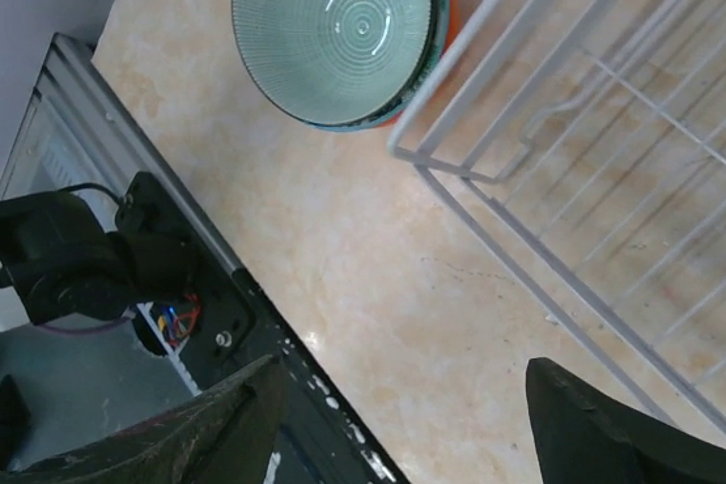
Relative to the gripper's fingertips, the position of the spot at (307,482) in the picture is lower.
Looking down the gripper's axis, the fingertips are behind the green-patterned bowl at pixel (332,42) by 0.230 m.
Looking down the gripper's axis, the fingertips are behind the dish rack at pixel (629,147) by 0.167 m.
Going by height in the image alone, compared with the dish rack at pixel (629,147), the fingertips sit lower.
